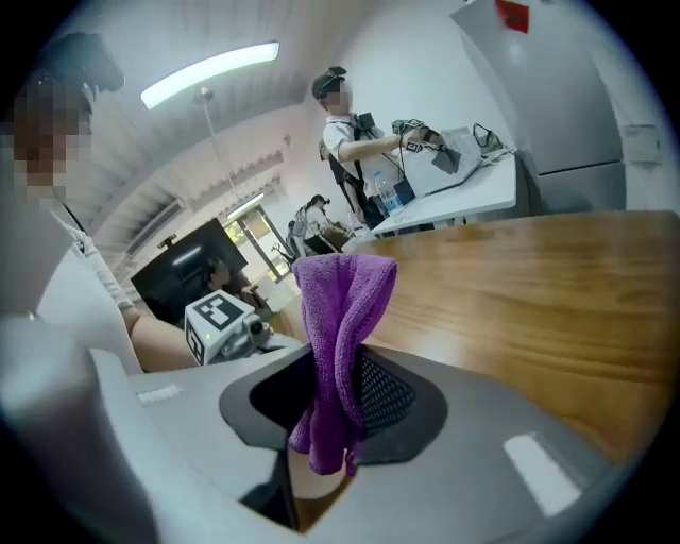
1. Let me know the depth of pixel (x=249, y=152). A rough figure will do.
283 centimetres
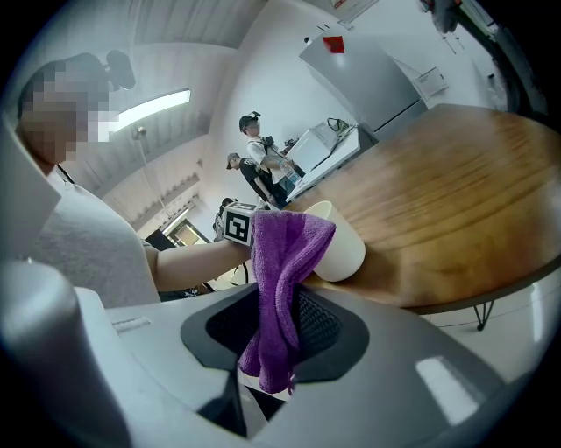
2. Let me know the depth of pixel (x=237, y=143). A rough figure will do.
245 centimetres
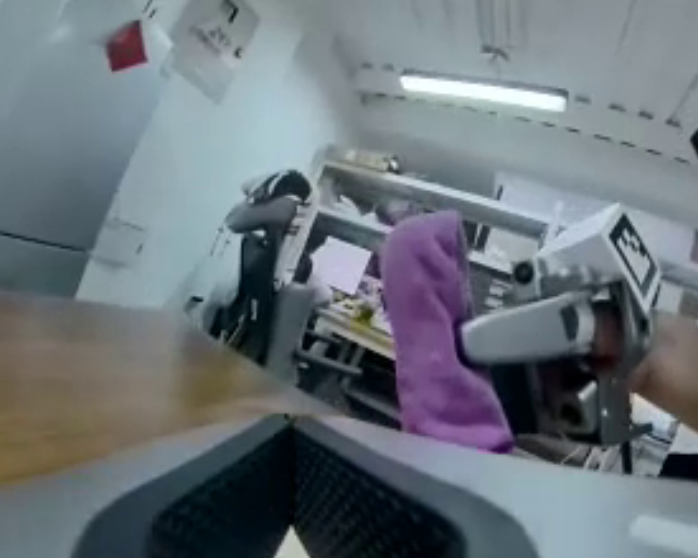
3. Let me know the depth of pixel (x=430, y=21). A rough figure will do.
270 centimetres
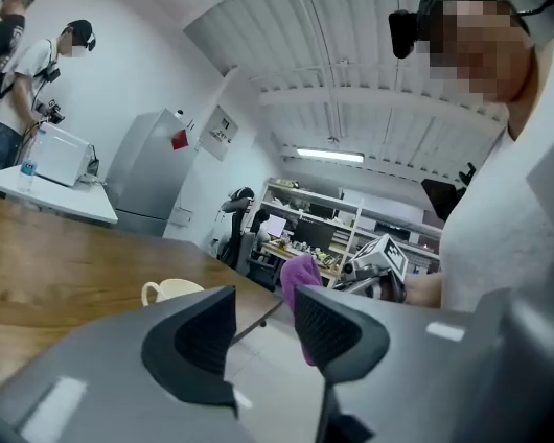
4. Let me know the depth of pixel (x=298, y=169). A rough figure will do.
411 centimetres
